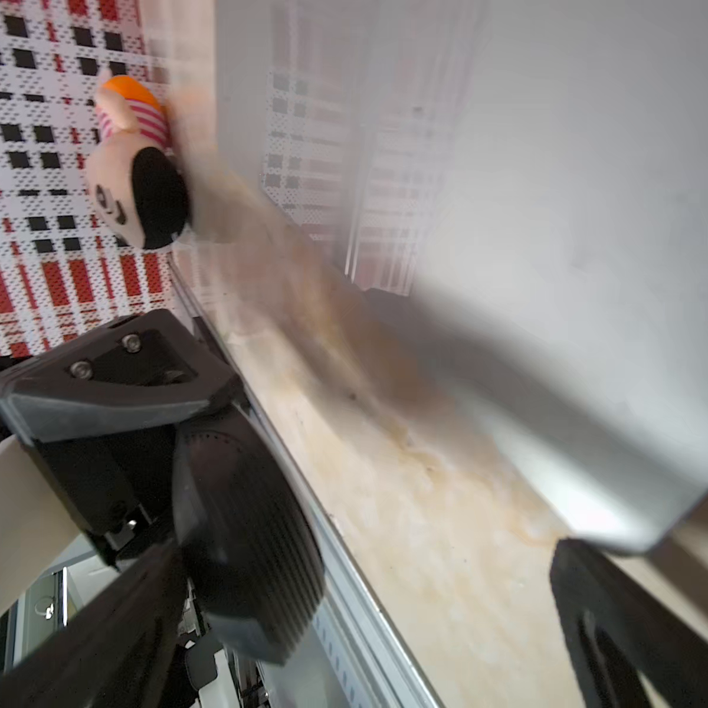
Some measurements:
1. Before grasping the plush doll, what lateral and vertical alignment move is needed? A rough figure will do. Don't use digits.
Two hundred thirty-seven millimetres left, then forty-one millimetres up.
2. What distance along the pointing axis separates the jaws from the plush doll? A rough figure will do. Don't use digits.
Three hundred sixty-eight millimetres.
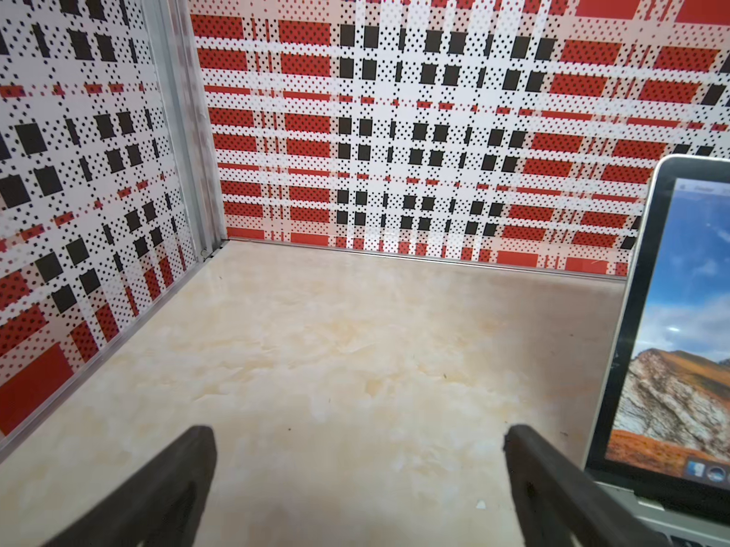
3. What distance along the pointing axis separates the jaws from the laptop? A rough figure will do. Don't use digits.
Sixty-seven millimetres.
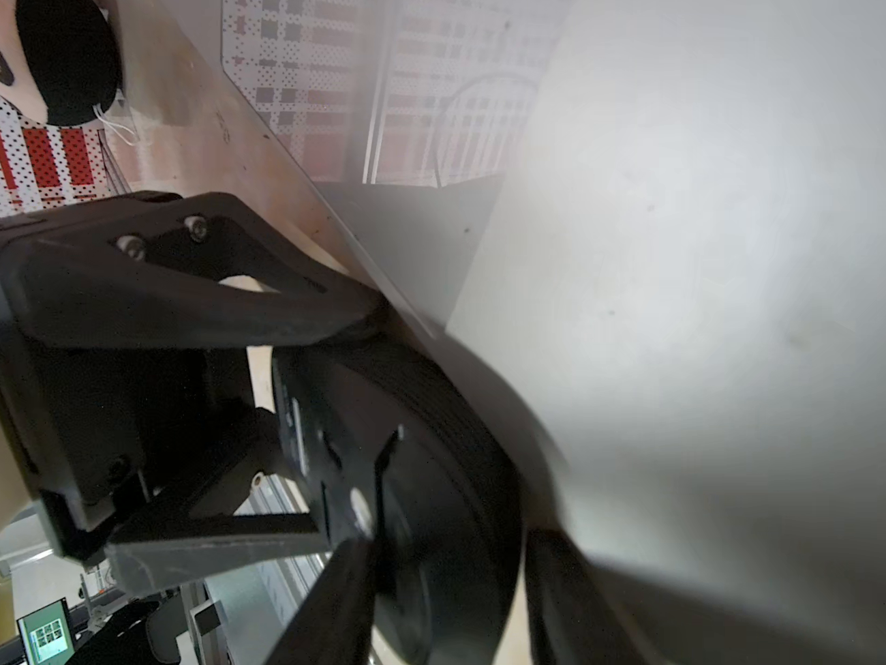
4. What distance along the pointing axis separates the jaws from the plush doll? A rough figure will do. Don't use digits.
Two hundred ninety-two millimetres.
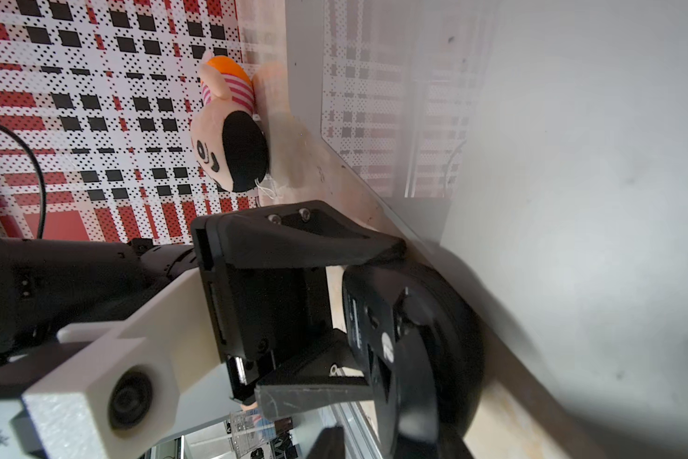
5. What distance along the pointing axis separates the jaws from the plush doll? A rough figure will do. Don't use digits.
Three hundred seventy-one millimetres.
